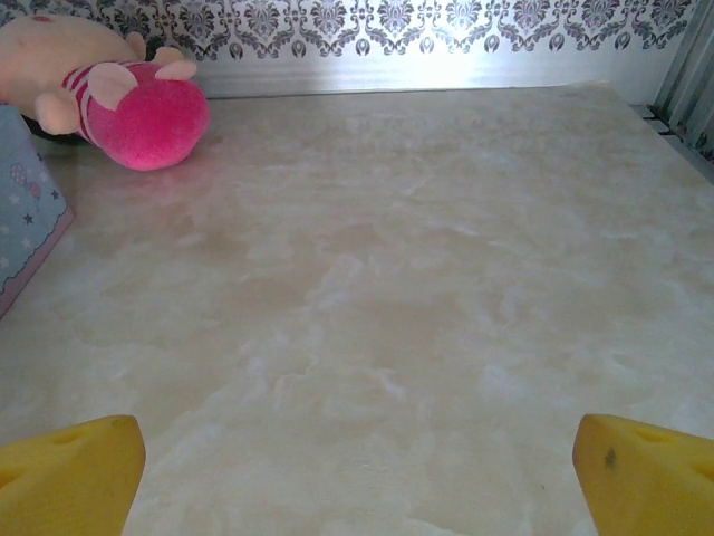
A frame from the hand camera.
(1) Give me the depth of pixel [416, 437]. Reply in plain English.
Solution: Pixel [416, 437] appears at a camera distance of 18.4 centimeters.
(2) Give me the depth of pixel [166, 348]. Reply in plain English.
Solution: Pixel [166, 348] appears at a camera distance of 22.0 centimeters.
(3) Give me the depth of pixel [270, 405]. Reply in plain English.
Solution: Pixel [270, 405] appears at a camera distance of 19.7 centimeters.
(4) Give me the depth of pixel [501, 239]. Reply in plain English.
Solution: Pixel [501, 239] appears at a camera distance of 27.1 centimeters.
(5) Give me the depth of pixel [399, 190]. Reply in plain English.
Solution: Pixel [399, 190] appears at a camera distance of 31.2 centimeters.
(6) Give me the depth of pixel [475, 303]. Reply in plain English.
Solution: Pixel [475, 303] appears at a camera distance of 23.6 centimeters.
